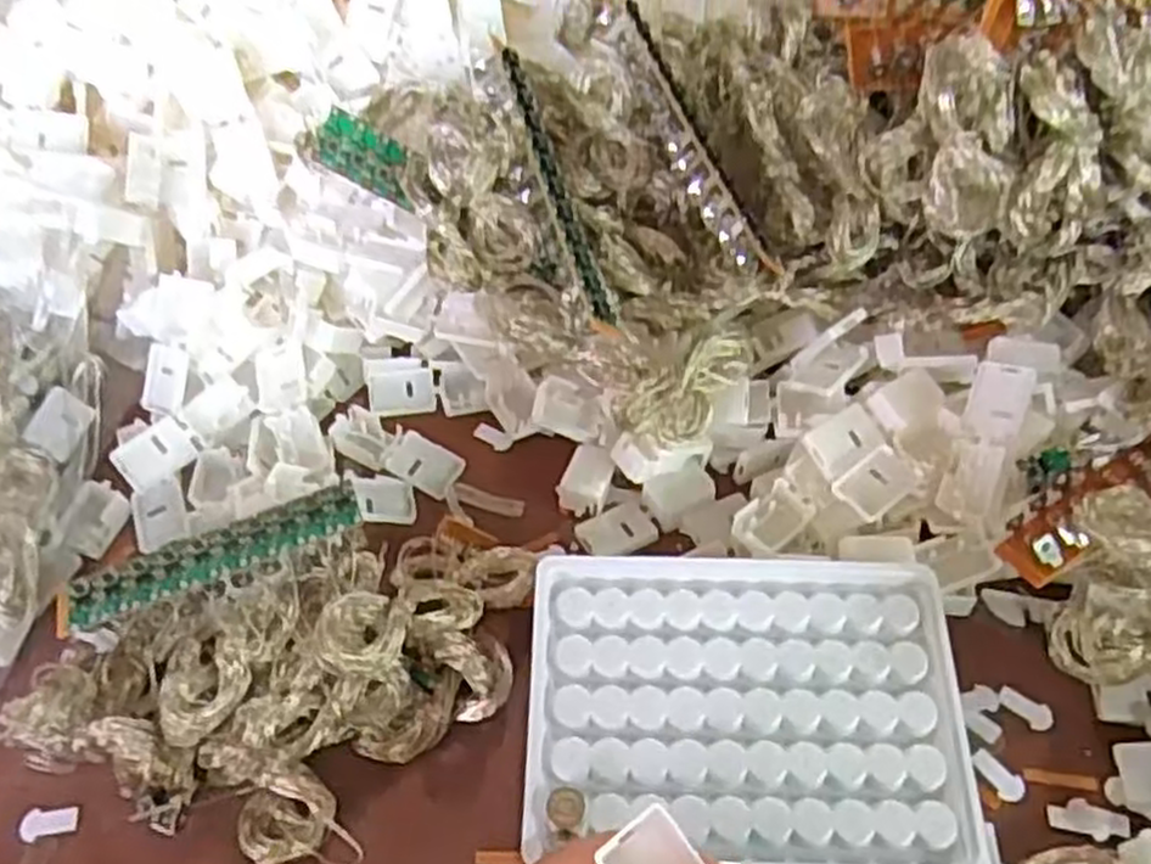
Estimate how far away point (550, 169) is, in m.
0.345
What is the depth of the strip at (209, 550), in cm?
32.3
